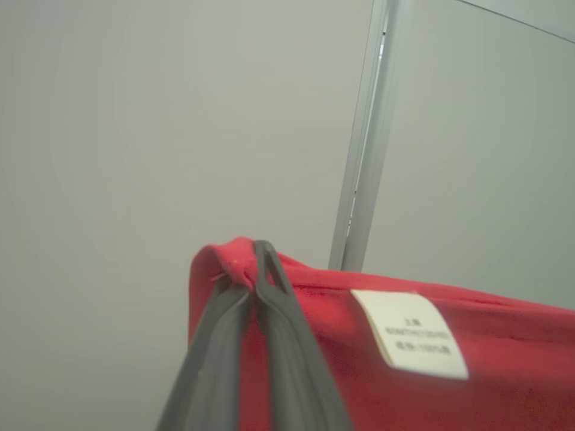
How far off is the spot at pixel (209, 127) from whoever took this picture?
A) 0.718 m
B) 0.456 m
Answer: B
Report the depth value at the spot at pixel (385, 239).
A) 0.892 m
B) 0.381 m
C) 0.249 m
D) 0.583 m
Answer: D
Estimate depth: the spot at pixel (309, 126).
A) 0.108 m
B) 0.505 m
C) 0.181 m
D) 0.302 m
Answer: B
What distance is the spot at pixel (366, 109) from the camera at?
A) 0.911 m
B) 1.575 m
C) 0.304 m
D) 0.526 m
Answer: D
Hey, which is nearer the camera, the metal post @ (363, 149) or the spot at pixel (189, 196)?
A) the spot at pixel (189, 196)
B) the metal post @ (363, 149)
Answer: A
How far is the spot at pixel (431, 64) from where the picture was taken?
A) 0.543 m
B) 0.793 m
Answer: A
In this picture, how far from the camera is the spot at pixel (406, 109)?
A) 2.054 m
B) 0.282 m
C) 0.547 m
D) 1.060 m
Answer: C
